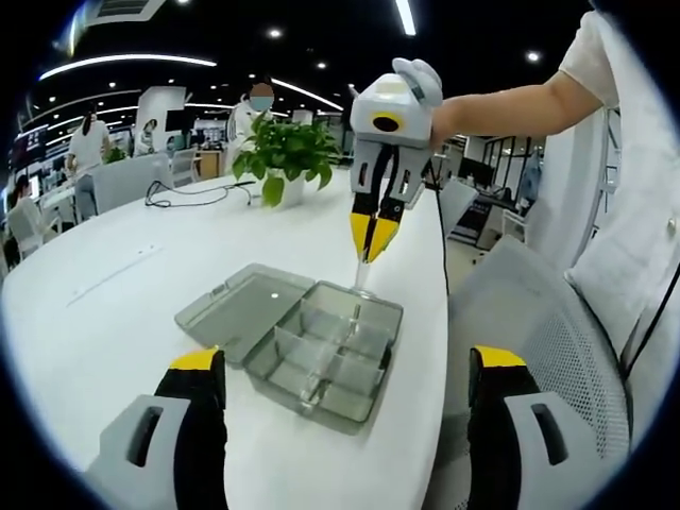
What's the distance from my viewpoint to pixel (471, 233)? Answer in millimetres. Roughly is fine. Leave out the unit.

2732

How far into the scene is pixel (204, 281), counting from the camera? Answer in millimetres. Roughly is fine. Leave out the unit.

319

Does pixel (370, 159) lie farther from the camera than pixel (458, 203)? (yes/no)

no

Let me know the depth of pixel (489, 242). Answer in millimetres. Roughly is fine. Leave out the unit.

2556

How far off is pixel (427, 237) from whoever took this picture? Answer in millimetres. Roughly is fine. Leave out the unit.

642

